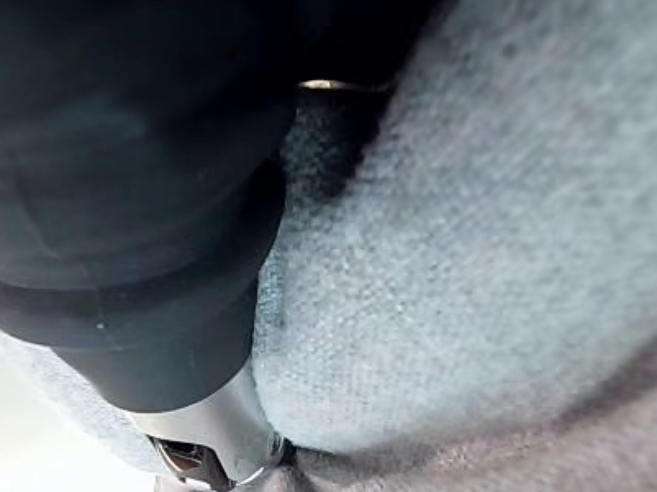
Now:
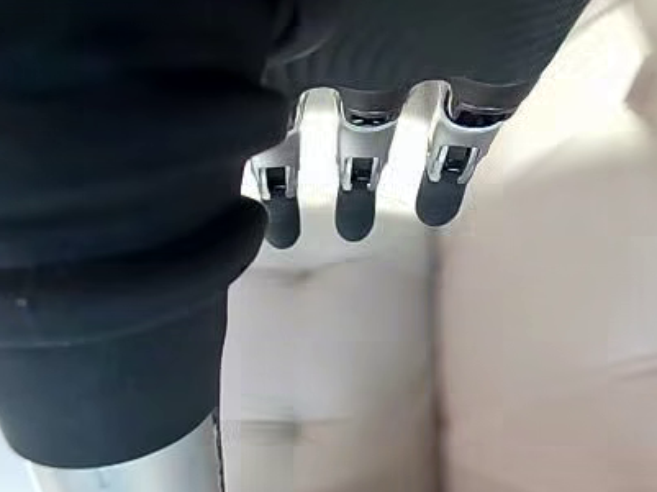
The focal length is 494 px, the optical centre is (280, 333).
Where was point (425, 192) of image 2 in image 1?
moved
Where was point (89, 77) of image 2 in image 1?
on the gripper
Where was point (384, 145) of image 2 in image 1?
moved
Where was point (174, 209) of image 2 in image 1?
on the gripper
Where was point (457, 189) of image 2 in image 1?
moved
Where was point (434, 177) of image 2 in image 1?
moved
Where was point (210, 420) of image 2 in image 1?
on the gripper
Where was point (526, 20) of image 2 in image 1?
on the gripper
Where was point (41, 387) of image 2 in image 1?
on the gripper
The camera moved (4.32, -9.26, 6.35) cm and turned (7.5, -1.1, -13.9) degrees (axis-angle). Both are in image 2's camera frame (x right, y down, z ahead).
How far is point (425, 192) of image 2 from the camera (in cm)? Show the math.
Same point in image 1: it moved, so can't triangulate
Estimated depth ≈ 17.9 cm
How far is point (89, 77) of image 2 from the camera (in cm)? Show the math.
Same point in image 1: it moves with the camera, so can't triangulate
Estimated depth ≈ 4.1 cm
